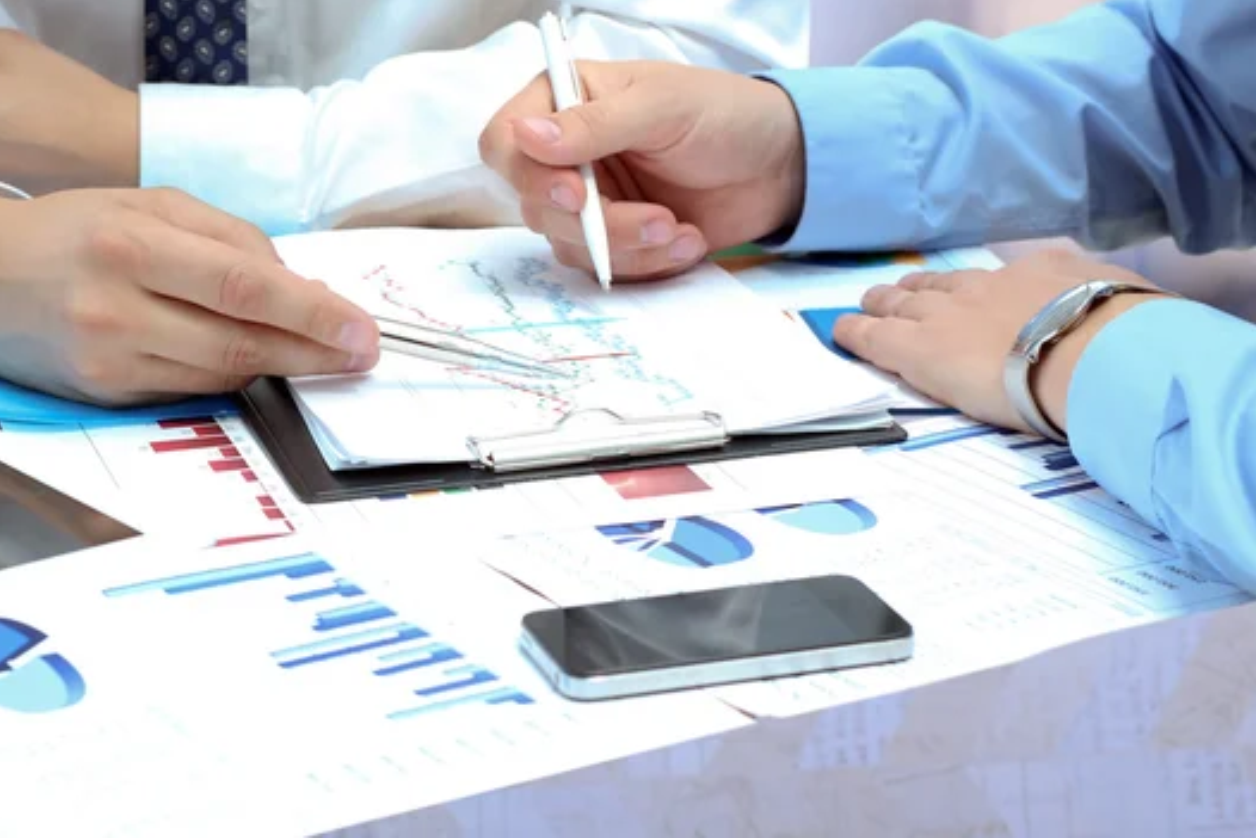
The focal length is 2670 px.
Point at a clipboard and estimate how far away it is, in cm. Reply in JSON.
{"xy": [519, 450], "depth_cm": 90.4}
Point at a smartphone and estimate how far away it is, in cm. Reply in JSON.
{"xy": [717, 638], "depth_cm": 77.6}
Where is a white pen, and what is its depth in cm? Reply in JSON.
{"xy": [564, 101], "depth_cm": 108.2}
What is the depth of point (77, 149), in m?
1.182
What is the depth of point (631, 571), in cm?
82.9
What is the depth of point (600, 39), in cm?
124.9
